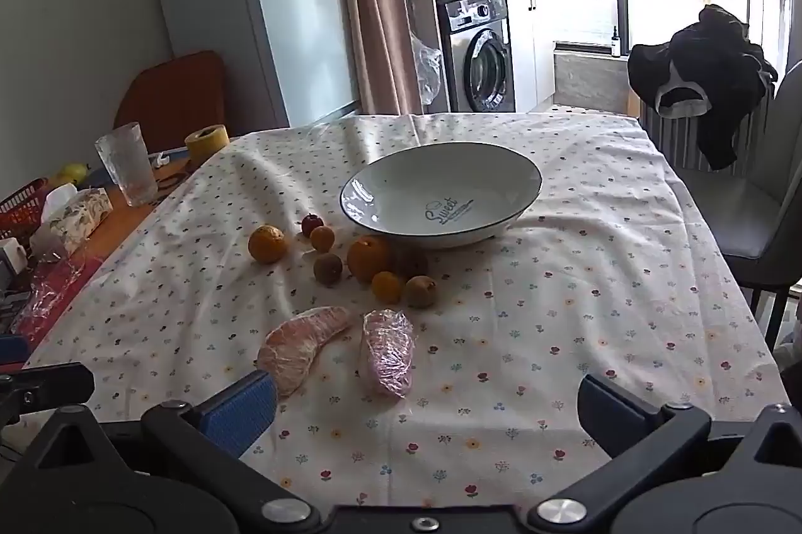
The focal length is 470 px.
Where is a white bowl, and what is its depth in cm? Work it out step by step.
Location: (441, 195)
Edge pixels: (343, 210), (541, 181)
Apparent size = √((541 - 343)² + (210 - 181)²) = 200 px
True size ≈ 20.0 cm
Distance from the camera = focal length · true size / apparent size = 470 · 20.0 / 200 = 47.0 cm
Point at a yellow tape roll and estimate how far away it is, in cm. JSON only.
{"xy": [206, 142], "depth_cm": 74.7}
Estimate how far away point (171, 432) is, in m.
0.07
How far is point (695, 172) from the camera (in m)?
1.21
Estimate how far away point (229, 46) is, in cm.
120.3
